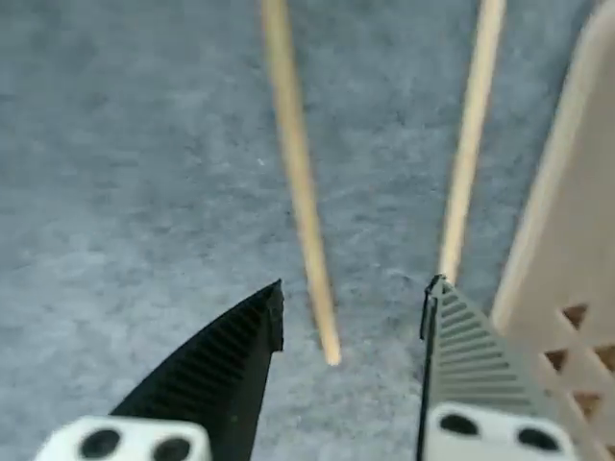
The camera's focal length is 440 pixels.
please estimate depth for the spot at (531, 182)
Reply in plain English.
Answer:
Measured from the camera, the spot at (531, 182) is 14.7 cm away.
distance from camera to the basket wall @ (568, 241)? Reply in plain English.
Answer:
The basket wall @ (568, 241) lies at roughly 14.9 cm from the camera.
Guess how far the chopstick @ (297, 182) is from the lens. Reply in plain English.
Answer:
The camera sees the chopstick @ (297, 182) at a depth of 14.4 cm.
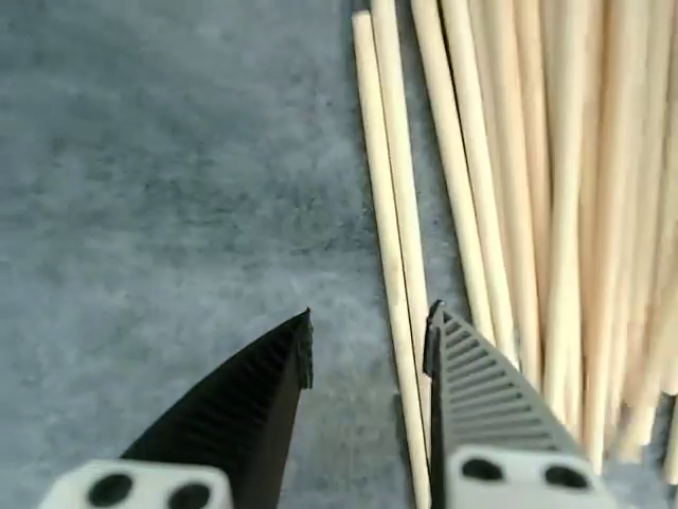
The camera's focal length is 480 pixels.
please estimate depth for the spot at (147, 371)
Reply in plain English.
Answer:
Measured from the camera, the spot at (147, 371) is 16.2 cm away.
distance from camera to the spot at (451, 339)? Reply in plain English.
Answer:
The spot at (451, 339) lies at roughly 11.3 cm from the camera.
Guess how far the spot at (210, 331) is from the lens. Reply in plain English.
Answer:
The camera sees the spot at (210, 331) at a depth of 15.5 cm.
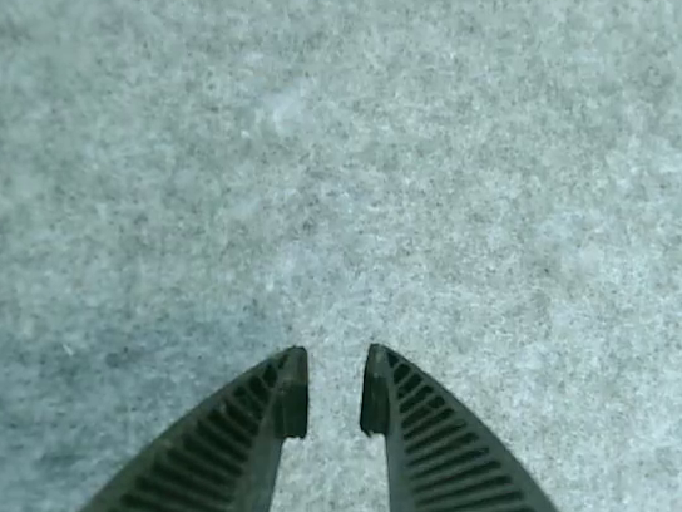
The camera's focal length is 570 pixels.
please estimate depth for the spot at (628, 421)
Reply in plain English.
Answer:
Measured from the camera, the spot at (628, 421) is 19.2 cm away.
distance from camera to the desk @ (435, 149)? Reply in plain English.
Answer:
The desk @ (435, 149) lies at roughly 18.7 cm from the camera.
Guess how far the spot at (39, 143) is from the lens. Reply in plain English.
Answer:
The camera sees the spot at (39, 143) at a depth of 14.9 cm.
